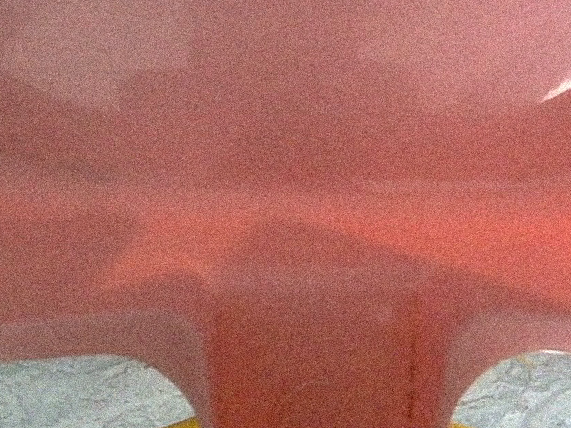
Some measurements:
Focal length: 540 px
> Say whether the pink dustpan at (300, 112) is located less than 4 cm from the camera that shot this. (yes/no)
no
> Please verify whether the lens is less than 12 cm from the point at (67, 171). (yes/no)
yes
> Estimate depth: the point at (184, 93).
The image puts the point at (184, 93) at a depth of 8.3 cm.
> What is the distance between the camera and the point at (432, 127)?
Along the camera's viewing axis, the point at (432, 127) is 8.3 cm out.
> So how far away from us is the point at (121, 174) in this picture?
The point at (121, 174) has a depth from the camera of 8.6 cm.
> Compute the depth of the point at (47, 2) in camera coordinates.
From the look of it, the point at (47, 2) is 7.8 cm from the camera.
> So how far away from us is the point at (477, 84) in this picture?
The point at (477, 84) appears at a camera distance of 8.1 cm.
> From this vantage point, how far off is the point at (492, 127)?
The point at (492, 127) appears at a camera distance of 8.3 cm.
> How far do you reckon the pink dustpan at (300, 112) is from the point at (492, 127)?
The actual distance between the pink dustpan at (300, 112) and the point at (492, 127) is close to 3.0 cm.
